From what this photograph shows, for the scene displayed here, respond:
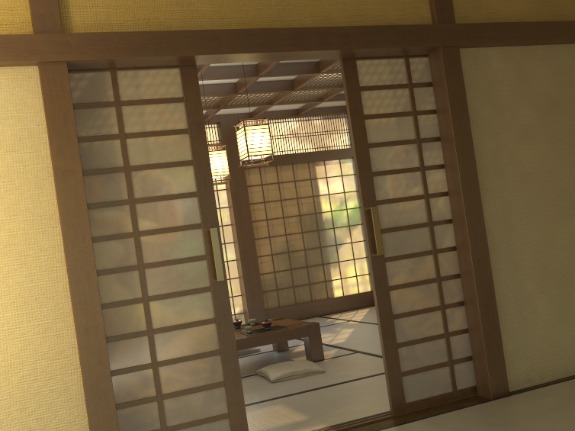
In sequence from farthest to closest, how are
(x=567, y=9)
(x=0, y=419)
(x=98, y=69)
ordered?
1. (x=567, y=9)
2. (x=98, y=69)
3. (x=0, y=419)

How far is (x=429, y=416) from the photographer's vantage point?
13.2ft

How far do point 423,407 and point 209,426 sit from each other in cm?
138

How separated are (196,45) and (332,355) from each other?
370cm

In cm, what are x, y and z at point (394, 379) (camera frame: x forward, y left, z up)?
(419, -66, -102)

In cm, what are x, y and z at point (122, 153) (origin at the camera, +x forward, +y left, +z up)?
(367, 90, 34)

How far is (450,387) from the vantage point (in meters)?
4.35

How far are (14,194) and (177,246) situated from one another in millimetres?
900

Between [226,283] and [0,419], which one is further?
[226,283]

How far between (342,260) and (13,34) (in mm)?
7150

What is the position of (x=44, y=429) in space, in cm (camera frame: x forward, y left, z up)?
(328, 121, -106)

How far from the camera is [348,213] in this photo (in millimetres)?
10062

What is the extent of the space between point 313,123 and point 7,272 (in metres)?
7.10

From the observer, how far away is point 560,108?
4.71 metres

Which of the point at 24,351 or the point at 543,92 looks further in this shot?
the point at 543,92

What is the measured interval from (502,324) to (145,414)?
2315 millimetres

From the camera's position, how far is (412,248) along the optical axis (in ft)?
14.2

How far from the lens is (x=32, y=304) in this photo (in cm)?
331

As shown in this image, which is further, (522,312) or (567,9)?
(567,9)

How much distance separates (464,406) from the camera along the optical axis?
4120 millimetres

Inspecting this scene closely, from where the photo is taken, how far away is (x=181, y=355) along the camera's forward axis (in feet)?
12.2

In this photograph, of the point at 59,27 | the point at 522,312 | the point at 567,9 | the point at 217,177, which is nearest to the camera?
the point at 59,27

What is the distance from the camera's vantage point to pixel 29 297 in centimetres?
331
